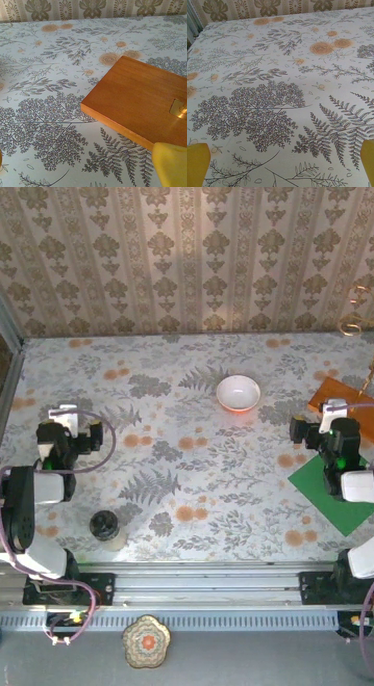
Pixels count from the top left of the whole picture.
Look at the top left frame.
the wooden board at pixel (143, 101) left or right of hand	Right
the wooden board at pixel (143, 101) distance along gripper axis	9.8 centimeters
